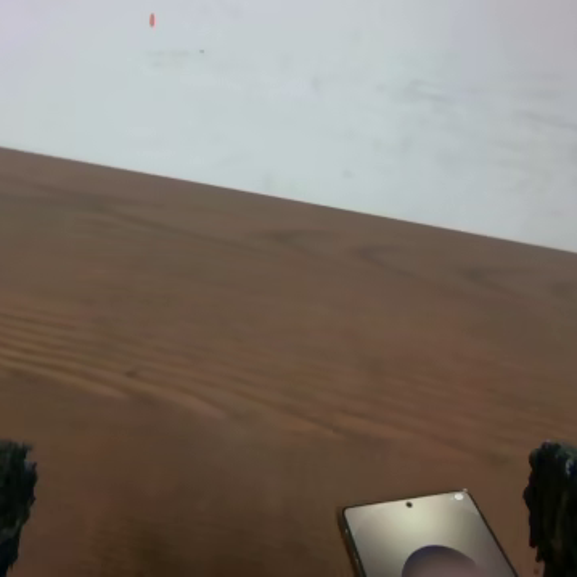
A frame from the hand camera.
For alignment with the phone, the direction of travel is right.
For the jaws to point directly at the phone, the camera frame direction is down.
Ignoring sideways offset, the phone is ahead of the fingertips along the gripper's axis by 109 mm.
